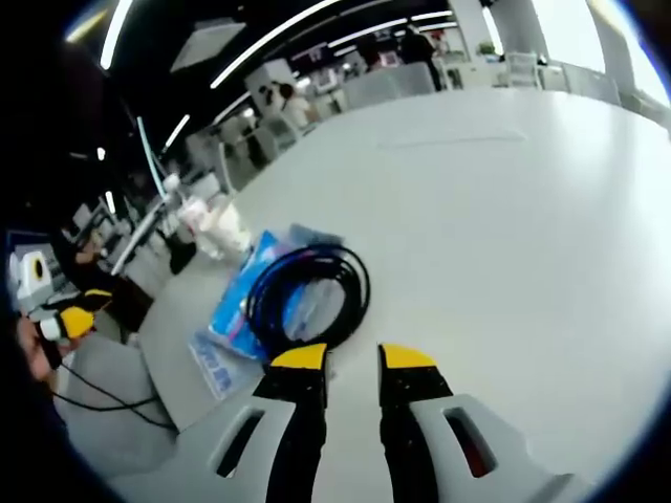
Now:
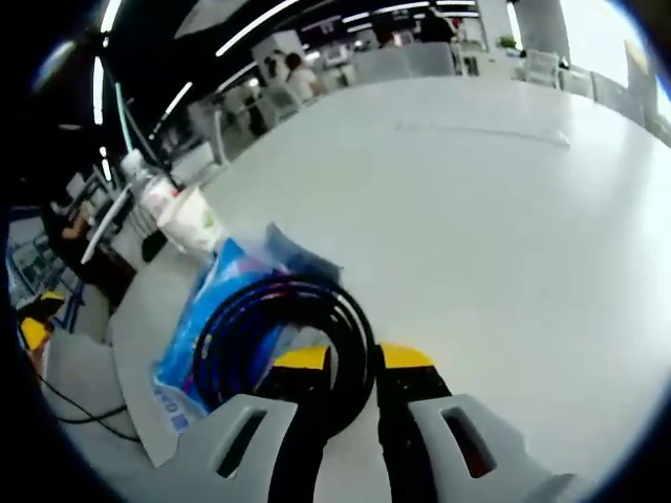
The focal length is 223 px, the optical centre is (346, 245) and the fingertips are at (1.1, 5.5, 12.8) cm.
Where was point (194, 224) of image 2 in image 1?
[231, 229]
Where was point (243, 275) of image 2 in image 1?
[276, 255]
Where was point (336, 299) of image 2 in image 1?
[341, 258]
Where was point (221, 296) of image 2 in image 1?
[262, 268]
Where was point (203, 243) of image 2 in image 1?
[238, 244]
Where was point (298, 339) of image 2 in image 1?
[316, 289]
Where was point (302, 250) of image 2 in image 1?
[318, 234]
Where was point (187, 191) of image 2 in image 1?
[220, 206]
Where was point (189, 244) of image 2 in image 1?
[226, 246]
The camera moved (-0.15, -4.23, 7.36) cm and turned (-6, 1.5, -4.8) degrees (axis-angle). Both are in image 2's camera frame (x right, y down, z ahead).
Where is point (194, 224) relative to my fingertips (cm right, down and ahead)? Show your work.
In image 1: (231, 229)
Lens distortion: too large to triangulate
Depth by eye ≈ 19.4 cm
Right of the camera ≈ -15.9 cm
Down from the camera ≈ -2.2 cm
From the fingertips = (right, down, depth) − fingertips = (-15.9, -2.2, 19.4) − (1.1, 5.5, 12.8) = (-17.0, -7.7, 6.6) cm
Between the fingers? no
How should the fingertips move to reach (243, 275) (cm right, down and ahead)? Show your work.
In image 1: (276, 255)
Lens distortion: small
Corrected for the turn = (276, 255) rotated by (6, -1.5, 4.8) degrees = (270, 225)
Shift in y = 225 − 275 = -50 px
Pixels from centre = 225 − 245 = -20 px
Depth = (focal length × move down − pixels from centre × move ahead) / shift = (223 × (-4.23) − (-20) × 7.36) / (-50) = (-943.29 − (-147.2)) / (-50) = -796.09 / (-50) = 15.9 cm
Right of the camera ≈ -7.9 cm
Down from the camera ≈ 2.3 cm
From the fingertips = (right, down, depth) − fingertips = (-7.9, 2.3, 15.9) − (1.1, 5.5, 12.8) = (-9.0, -3.2, 3.1) cm
Between the fingers? no
